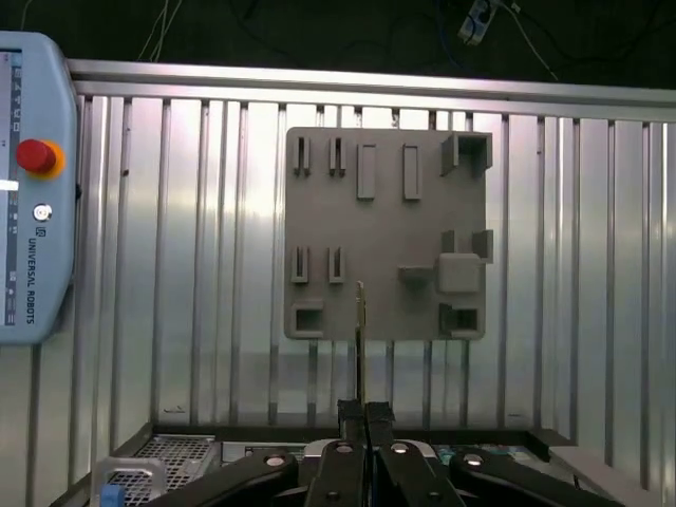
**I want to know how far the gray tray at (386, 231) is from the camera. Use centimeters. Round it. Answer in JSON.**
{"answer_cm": 43}

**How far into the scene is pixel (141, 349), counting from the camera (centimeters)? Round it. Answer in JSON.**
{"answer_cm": 42}

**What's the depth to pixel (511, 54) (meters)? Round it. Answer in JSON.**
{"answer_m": 1.30}

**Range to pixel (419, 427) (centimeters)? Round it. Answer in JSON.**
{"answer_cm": 43}

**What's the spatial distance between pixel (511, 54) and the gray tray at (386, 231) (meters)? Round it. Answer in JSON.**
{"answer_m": 1.18}

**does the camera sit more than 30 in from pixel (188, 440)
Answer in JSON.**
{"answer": false}

